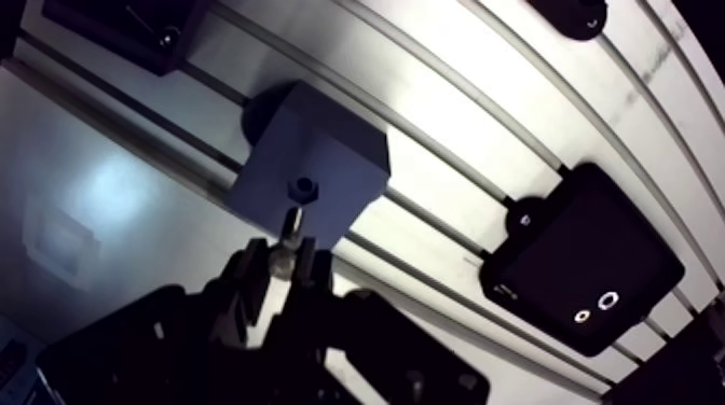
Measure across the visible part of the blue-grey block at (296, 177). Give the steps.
Physical size ~ 9.5 cm
Edge pixels: (265, 229), (341, 106)
Size in the image = sqrt((341 - 265)**2 + (229 - 106)**2) = 145 px
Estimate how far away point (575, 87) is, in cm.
26.8
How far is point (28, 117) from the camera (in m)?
0.27
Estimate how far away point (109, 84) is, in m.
0.28
